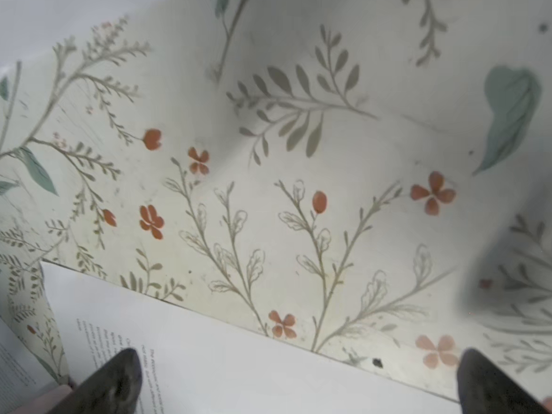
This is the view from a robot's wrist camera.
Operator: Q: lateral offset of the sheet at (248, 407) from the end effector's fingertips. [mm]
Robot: 25mm left.
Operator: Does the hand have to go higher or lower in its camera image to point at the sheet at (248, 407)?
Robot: Down.
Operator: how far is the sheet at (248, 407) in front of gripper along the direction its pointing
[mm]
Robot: About 37mm.
